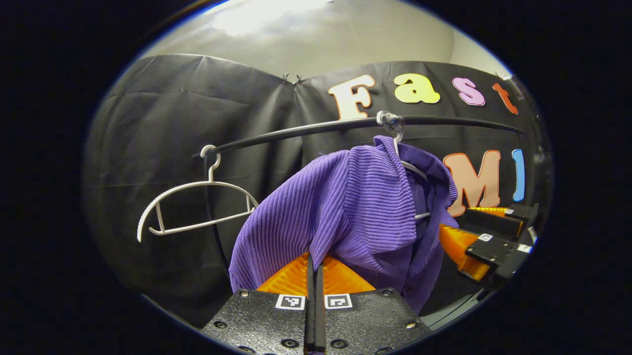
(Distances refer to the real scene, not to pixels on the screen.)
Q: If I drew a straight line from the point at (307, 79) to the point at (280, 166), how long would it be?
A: 0.750 meters
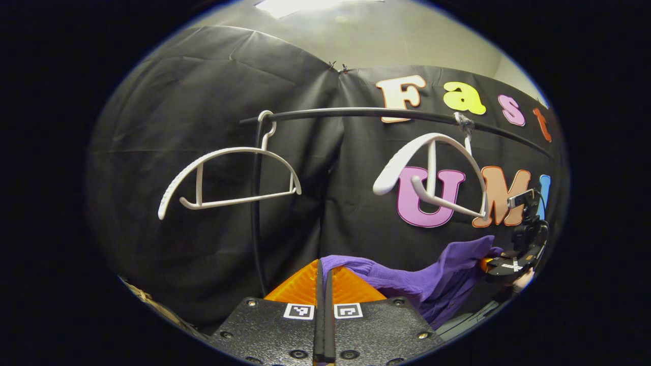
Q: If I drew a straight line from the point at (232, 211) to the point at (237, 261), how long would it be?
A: 0.212 meters
